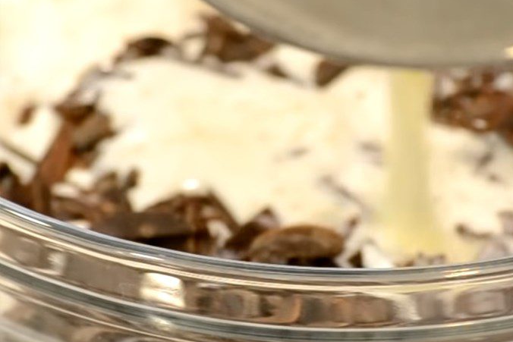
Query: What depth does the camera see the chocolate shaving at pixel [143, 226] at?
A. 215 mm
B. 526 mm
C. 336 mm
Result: C
